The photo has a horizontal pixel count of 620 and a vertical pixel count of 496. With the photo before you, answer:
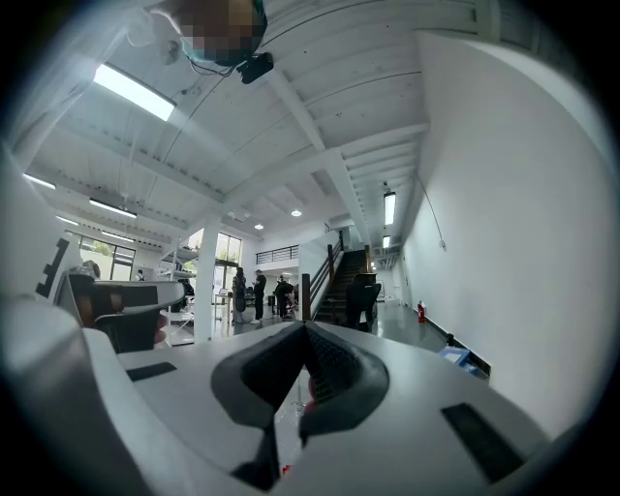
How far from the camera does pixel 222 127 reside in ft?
3.944

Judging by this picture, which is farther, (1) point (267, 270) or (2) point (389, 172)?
(1) point (267, 270)

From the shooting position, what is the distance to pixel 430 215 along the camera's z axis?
70.07 inches

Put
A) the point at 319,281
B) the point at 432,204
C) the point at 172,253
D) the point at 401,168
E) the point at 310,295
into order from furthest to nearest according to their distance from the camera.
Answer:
the point at 319,281
the point at 310,295
the point at 172,253
the point at 401,168
the point at 432,204

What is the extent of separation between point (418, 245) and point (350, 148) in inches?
96.68

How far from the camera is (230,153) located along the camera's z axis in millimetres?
1565

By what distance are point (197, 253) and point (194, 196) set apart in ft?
3.495

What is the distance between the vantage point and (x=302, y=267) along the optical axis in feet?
11.099

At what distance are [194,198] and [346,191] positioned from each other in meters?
2.756

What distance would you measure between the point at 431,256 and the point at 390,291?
158.70 inches

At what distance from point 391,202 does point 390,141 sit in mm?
993

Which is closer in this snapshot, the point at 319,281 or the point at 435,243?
the point at 435,243

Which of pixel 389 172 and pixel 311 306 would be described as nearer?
pixel 389 172

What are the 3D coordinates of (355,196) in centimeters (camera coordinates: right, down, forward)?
(78.4, -92.2, 230.2)

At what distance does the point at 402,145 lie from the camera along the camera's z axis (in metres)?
1.471

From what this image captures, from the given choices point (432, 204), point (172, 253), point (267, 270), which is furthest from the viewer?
point (267, 270)

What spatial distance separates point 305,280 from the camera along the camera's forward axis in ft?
10.789

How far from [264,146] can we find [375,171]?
163.0 centimetres

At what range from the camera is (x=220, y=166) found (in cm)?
173.2

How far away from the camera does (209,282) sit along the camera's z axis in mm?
2226

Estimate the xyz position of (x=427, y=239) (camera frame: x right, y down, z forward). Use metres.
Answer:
(2.047, -0.199, 2.103)

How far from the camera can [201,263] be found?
7.239ft

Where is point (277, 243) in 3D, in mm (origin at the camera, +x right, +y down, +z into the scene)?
(-1502, -377, 7102)
